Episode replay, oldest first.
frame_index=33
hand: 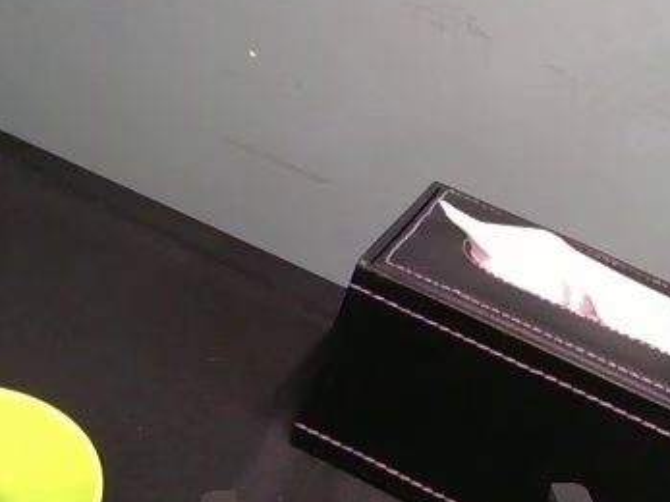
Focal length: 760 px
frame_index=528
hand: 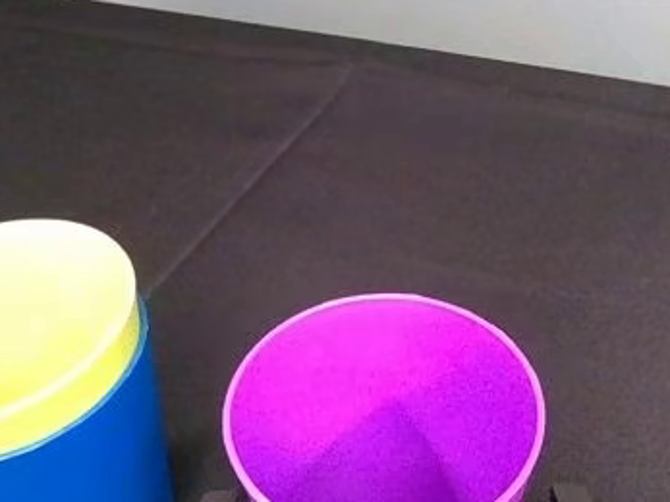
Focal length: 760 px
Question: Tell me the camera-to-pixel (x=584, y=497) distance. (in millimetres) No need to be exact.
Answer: 164 mm

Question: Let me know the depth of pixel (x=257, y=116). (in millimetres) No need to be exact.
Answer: 411 mm

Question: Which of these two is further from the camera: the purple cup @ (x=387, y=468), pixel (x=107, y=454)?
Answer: the purple cup @ (x=387, y=468)

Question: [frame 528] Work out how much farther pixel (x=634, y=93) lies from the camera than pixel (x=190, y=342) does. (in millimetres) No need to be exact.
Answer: 121 mm

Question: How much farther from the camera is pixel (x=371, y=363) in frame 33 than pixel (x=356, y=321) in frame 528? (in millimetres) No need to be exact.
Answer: 131 mm

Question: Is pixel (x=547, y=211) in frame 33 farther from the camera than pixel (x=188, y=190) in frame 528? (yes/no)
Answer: yes

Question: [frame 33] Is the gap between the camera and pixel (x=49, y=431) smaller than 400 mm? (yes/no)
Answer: yes

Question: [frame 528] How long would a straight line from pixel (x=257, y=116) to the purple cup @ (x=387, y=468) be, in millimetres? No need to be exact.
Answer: 252 mm

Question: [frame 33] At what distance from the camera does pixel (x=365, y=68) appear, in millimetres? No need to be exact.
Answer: 689 mm

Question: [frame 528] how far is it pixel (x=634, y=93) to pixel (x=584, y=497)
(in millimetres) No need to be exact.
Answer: 297 mm

